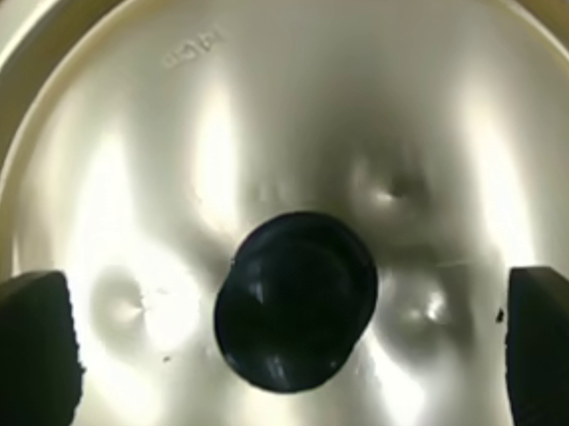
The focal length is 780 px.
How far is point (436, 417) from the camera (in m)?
0.153
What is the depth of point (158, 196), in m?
0.157
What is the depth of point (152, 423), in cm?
15.4
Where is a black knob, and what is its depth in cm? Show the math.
Pixel: (295, 301)
Opposite edges: (254, 382), (335, 220)
Apparent size = sqrt((335 - 254)^2 + (382 - 220)^2) = 181 px
True size ≈ 3.2 cm
Depth = focal length * true size / apparent size = 780 * 3.2 / 181 = 13.8 cm
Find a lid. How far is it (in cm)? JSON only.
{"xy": [363, 32], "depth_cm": 15.7}
